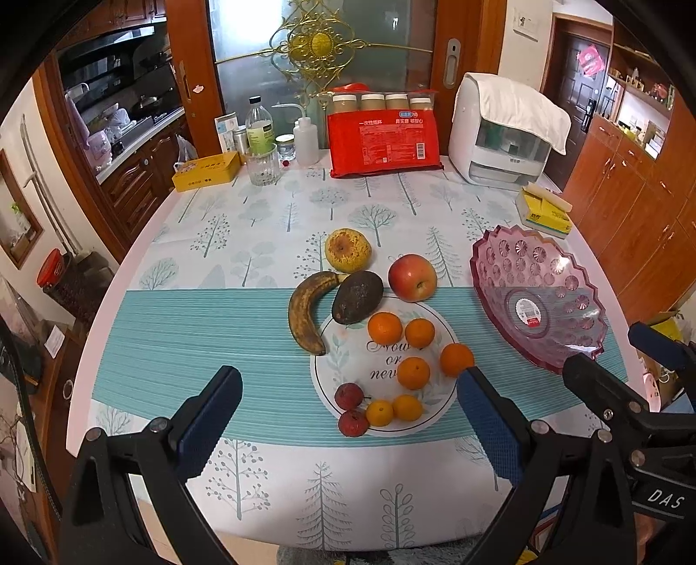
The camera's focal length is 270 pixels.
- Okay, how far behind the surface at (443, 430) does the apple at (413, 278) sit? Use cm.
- 7.4 centimetres
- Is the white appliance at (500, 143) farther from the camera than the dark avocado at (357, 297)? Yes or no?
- yes
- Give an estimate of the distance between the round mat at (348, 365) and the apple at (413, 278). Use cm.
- 14.5 centimetres
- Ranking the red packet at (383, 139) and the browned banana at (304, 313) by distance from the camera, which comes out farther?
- the red packet
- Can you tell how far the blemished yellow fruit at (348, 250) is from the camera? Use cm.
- 38.7 centimetres
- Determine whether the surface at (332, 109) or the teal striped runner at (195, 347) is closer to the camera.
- the teal striped runner at (195, 347)
